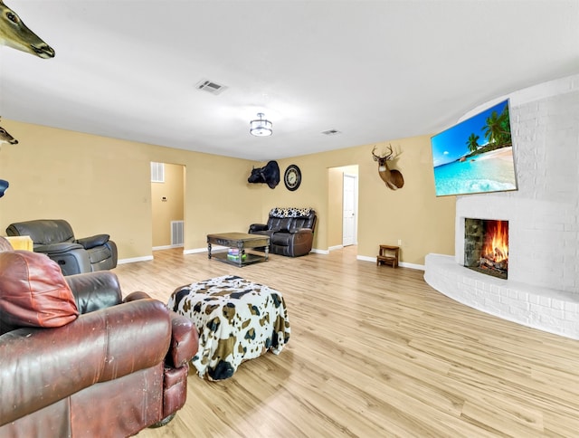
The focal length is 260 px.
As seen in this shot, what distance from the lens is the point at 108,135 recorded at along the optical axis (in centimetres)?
486

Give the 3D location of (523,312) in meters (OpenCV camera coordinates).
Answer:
(2.34, 0.94, 2.59)

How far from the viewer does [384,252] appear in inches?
210

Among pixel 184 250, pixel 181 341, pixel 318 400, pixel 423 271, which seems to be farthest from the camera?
pixel 184 250

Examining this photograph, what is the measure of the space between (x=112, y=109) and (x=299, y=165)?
4.36 metres

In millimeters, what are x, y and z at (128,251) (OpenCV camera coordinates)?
(-3337, 667, 5359)

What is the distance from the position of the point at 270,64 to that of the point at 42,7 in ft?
5.32

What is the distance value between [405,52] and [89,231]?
5.70m

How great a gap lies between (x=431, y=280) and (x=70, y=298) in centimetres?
414

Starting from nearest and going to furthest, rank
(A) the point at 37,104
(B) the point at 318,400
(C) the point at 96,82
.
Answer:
1. (B) the point at 318,400
2. (C) the point at 96,82
3. (A) the point at 37,104

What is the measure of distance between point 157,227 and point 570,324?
7620mm

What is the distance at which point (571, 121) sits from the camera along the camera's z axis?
259 centimetres

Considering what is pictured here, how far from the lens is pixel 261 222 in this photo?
26.0 feet

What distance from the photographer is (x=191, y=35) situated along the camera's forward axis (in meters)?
2.00

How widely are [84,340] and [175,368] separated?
1.60 feet

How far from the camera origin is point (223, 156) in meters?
6.89

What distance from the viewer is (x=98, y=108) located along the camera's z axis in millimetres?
3439

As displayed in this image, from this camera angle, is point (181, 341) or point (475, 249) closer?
point (181, 341)

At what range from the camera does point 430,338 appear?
229cm

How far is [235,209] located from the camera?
7.27 meters

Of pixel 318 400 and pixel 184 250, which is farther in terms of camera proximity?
pixel 184 250

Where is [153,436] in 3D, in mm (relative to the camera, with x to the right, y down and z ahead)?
(-690, 1103, 1308)

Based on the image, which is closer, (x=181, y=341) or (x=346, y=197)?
(x=181, y=341)
